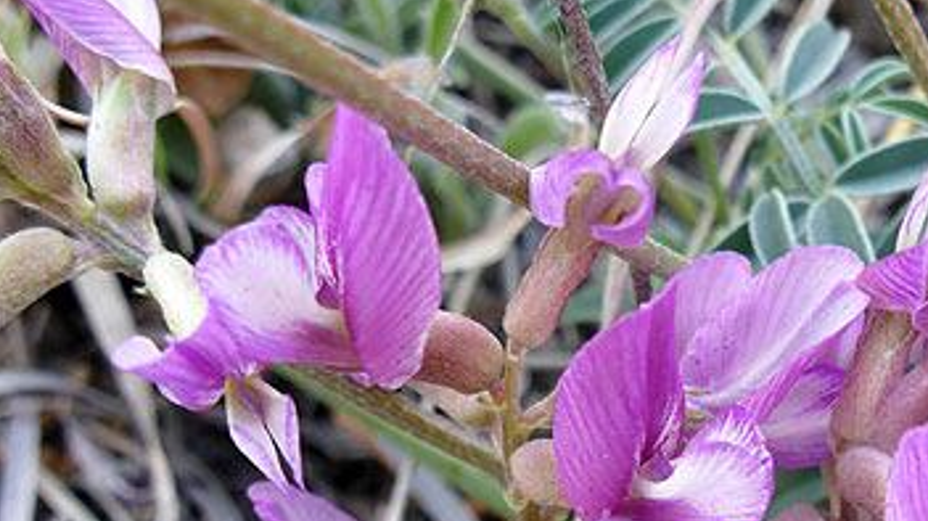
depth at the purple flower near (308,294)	11.2 cm
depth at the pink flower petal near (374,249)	10.9 cm
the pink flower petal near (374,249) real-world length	1.5 cm
